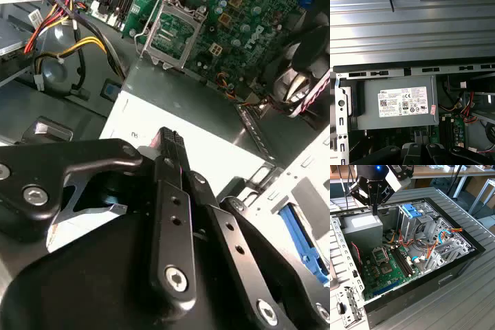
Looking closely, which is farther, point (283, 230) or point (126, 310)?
point (283, 230)

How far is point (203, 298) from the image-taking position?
0.073m

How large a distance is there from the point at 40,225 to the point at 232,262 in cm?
5.3

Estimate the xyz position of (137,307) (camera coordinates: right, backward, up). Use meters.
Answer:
(-0.006, -0.062, -0.033)

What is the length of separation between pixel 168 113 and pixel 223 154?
2.27 inches

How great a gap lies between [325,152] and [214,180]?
0.085 metres

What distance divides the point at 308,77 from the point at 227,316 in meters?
0.208

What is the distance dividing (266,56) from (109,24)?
17.7 centimetres

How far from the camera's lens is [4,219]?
6.6cm

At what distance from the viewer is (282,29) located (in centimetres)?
29.6

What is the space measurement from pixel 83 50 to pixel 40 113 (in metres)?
0.092

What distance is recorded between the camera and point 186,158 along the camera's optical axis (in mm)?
142

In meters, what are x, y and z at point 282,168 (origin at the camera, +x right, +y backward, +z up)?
(0.094, -0.221, -0.003)

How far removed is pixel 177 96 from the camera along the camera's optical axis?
24.7cm

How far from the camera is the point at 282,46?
0.263 m

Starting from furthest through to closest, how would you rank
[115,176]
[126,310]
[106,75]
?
[106,75] > [115,176] > [126,310]

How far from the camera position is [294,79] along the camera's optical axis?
23.3cm

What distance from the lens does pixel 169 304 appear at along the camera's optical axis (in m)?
0.059

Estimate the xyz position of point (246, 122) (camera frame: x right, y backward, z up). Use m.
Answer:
(0.085, -0.291, 0.045)

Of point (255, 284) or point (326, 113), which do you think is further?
point (326, 113)

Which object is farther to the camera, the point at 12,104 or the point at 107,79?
the point at 107,79

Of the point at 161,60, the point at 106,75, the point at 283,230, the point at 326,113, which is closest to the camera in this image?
the point at 326,113

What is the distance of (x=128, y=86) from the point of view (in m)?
0.204
